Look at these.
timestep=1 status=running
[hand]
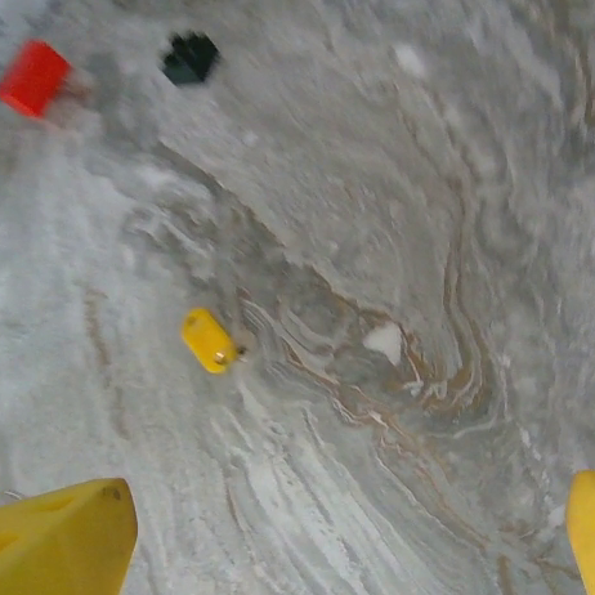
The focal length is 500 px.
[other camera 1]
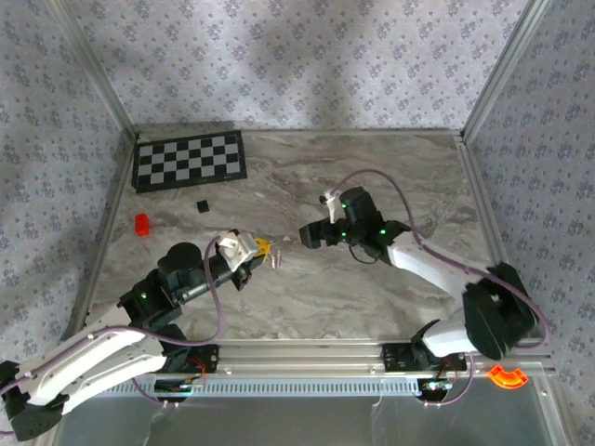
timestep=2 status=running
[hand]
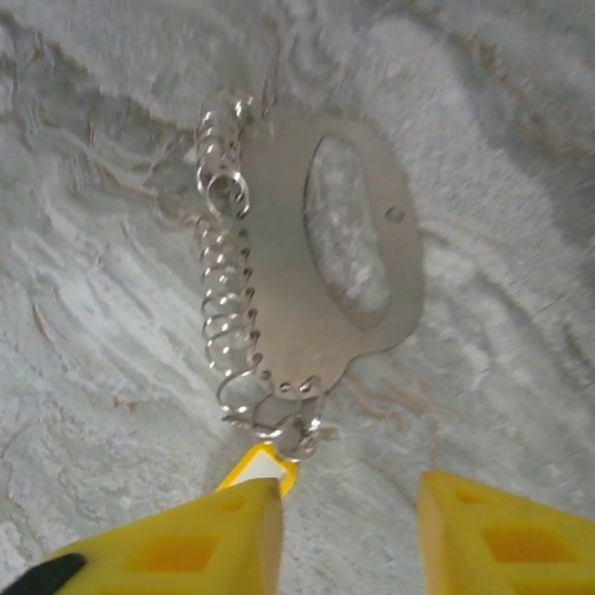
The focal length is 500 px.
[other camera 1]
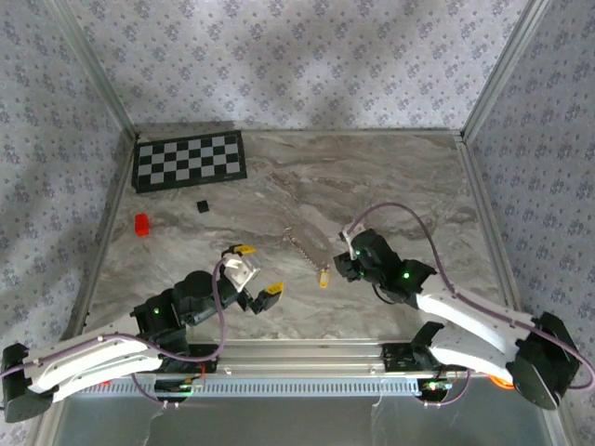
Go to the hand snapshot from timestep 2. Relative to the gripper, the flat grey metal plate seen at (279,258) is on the left.
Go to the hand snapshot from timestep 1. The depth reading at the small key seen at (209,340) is 11 inches.
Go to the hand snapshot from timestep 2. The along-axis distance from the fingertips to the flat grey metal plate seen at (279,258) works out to 6 inches.
